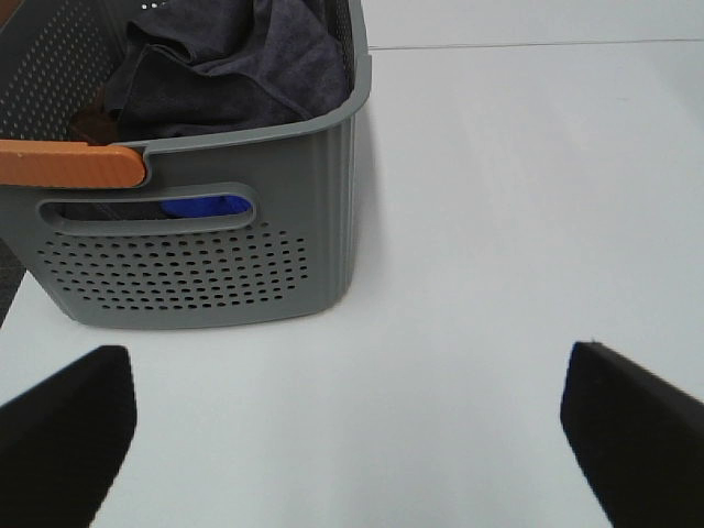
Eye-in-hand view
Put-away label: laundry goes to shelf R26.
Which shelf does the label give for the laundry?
The label says the laundry goes to shelf R26.

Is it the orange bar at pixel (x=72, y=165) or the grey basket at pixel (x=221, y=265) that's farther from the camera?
The grey basket.

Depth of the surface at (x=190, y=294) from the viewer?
378 millimetres.

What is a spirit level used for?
A spirit level is used to check whether a surface is perfectly horizontal or vertical.

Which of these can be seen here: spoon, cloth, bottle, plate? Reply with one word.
Cloth

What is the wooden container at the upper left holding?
It's plastic, not wood; it holds dark cloth.

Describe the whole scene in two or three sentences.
A grey plastic basket with small holes in its sides sits on a glossy white surface, with dark cloth and something blue inside it. An orange handle lies across its near rim at the left. Two black gripper fingers reach in from the lower corners, and the rest of the surface is empty.

